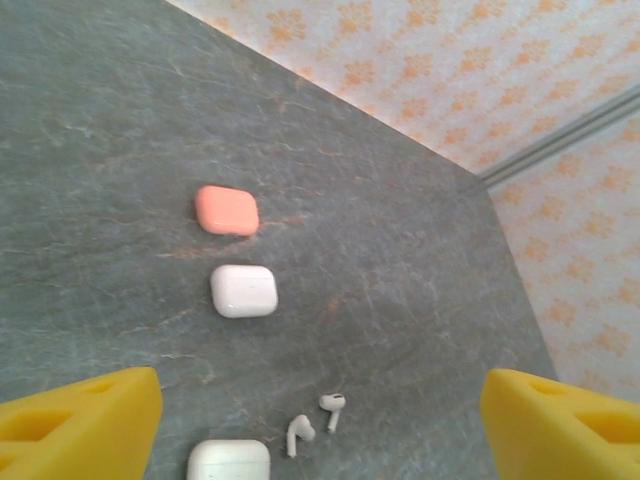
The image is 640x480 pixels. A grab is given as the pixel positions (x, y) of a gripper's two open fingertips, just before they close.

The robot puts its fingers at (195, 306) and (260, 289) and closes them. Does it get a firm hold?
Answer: No

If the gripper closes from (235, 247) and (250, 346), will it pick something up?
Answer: Yes

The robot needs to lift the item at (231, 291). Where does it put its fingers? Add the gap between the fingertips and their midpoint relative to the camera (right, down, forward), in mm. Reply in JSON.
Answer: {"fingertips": [[234, 259], [248, 331]], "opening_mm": 65, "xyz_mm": [-64, 46, 341]}

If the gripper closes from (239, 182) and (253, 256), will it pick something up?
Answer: Yes

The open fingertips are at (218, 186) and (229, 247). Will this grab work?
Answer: Yes

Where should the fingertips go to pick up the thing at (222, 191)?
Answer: [[206, 250], [229, 182]]

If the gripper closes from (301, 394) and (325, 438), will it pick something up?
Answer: No

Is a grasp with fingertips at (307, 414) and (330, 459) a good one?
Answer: No

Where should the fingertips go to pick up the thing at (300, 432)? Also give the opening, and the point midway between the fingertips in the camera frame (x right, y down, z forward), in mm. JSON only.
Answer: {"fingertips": [[281, 416], [318, 446]], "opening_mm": 44, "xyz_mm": [-13, 159, 326]}

